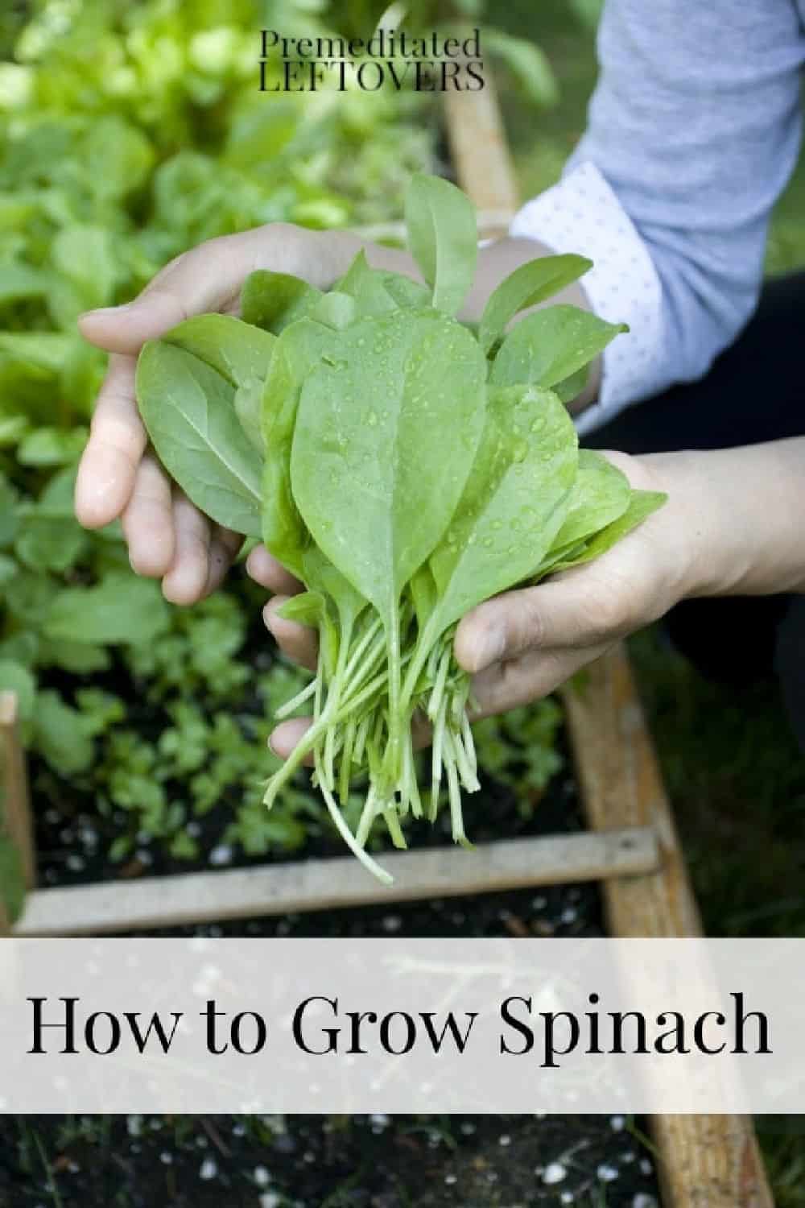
camera depth of the wooden plank @ (333, 886): 39.3 in
point (363, 430) camera depth: 29.8 in
the bunch of spinach leaves camera range: 29.9 in
point (794, 363) z-depth: 42.5 in
point (555, 750) z-depth: 44.1 in
dist point (786, 789) to the wooden plank @ (333, 886): 11.7 in
point (786, 789) depth: 46.3 in
est. distance point (363, 430) to the bunch of spinach leaves @ (394, 480): 0.8 in
